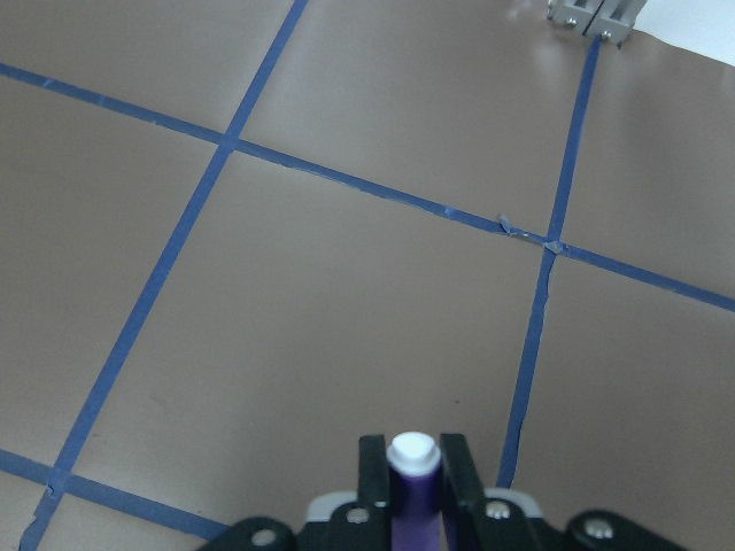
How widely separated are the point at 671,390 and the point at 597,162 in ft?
0.588

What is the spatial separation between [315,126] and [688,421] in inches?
12.94

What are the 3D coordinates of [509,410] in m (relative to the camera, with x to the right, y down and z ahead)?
(0.088, 0.084, 0.337)

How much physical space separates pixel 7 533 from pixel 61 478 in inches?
1.41

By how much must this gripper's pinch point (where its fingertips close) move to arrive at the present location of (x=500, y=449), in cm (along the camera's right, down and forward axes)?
(6.7, 4.8, 16.7)

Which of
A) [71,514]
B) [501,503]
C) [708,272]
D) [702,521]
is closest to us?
[501,503]

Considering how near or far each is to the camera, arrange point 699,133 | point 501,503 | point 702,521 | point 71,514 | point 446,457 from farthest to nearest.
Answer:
1. point 699,133
2. point 702,521
3. point 71,514
4. point 446,457
5. point 501,503

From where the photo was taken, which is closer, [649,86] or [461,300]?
[461,300]

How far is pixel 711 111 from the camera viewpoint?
0.451 metres

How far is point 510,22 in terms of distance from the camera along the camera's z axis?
46.3 centimetres

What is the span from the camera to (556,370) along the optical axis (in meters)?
0.350

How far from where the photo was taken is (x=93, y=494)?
0.963 ft

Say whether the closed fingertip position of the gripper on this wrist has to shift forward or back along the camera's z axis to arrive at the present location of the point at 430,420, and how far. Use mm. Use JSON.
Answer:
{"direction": "forward", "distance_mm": 169}

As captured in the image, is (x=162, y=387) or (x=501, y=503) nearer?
(x=501, y=503)

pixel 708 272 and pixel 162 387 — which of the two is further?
pixel 708 272

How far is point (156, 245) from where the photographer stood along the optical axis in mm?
352

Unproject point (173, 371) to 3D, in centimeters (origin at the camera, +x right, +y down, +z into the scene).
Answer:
(-11.9, 5.7, 32.3)

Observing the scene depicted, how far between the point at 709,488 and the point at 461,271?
206 mm

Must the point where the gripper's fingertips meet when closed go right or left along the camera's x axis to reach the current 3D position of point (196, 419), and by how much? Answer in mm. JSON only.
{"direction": "left", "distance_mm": 115}

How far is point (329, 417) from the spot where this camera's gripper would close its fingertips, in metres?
0.169

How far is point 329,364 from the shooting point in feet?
1.100

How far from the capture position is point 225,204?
0.369m

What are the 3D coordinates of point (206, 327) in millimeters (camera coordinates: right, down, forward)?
(-103, 32, 335)

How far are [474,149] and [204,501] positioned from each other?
0.303 meters

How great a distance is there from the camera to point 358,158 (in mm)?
394

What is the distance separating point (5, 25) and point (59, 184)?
153 millimetres

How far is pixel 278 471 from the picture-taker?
0.309 metres
